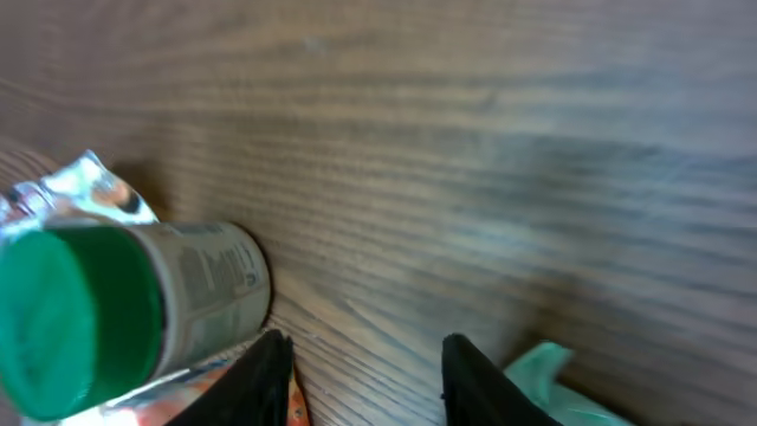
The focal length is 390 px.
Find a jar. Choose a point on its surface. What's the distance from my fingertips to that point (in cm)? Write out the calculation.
Where the fingertips would meet: at (374, 352), depth: about 9.5 cm
Jar: at (130, 299), depth: about 12.7 cm
Forward = object depth - fingertip depth = 12.7 - 9.5 = 3.2 cm
Right of the fingertips: about -8.1 cm
Down from the fingertips: about -0.5 cm
Distance = sqrt(forward^2 + right^2 + down^2) = sqrt(3.2^2 + (-8.1)^2 + (-0.5)^2) = 8.7 cm
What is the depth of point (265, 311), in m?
0.192
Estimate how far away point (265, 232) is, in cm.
19.7
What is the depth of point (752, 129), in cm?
11.8
